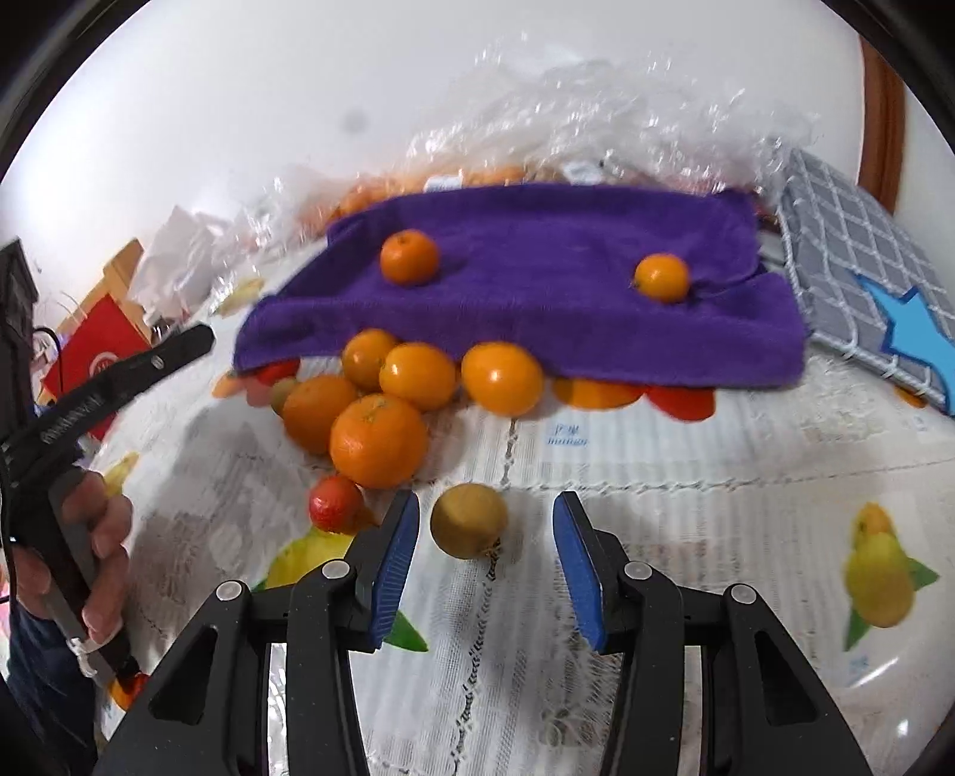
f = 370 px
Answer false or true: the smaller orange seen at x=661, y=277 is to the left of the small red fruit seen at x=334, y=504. false
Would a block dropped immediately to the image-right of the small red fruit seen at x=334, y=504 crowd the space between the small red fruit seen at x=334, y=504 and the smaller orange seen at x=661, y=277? yes
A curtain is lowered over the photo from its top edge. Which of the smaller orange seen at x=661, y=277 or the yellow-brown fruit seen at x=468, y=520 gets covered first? the smaller orange
